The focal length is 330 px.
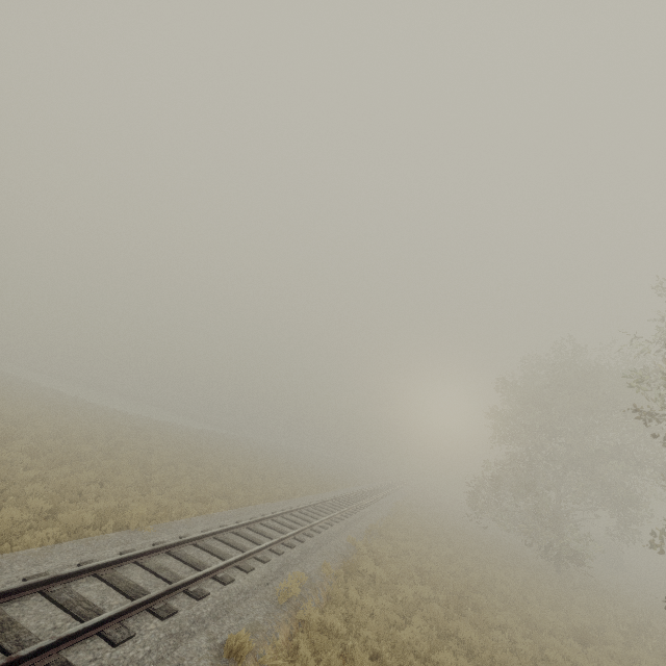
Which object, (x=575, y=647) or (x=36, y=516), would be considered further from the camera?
(x=575, y=647)

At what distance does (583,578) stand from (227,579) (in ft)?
93.6

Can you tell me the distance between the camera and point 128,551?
8359mm

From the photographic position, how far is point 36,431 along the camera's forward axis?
61.2 feet

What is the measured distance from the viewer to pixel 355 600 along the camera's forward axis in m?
10.4

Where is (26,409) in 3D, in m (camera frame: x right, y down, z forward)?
(-20.95, 5.23, 22.77)

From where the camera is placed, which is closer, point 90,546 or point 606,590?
point 90,546

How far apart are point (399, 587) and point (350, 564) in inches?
76.3

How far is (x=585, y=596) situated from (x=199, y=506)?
74.3 feet

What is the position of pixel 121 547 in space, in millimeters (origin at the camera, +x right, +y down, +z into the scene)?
(-5470, 5551, 8602)

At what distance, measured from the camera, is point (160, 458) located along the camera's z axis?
21.2 metres

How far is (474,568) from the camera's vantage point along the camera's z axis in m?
18.6

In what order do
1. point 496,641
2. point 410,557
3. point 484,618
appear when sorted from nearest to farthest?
point 496,641 → point 484,618 → point 410,557

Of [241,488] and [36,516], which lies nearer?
[36,516]

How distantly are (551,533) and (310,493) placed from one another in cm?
1690

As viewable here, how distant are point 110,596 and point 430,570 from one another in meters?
14.9

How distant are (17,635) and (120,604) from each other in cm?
173

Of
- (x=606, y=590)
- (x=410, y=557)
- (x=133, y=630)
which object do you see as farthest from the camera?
(x=606, y=590)

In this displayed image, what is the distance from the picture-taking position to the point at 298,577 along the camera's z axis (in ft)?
31.2

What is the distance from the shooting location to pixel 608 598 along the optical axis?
19.5 meters

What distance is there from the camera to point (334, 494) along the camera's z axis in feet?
88.1
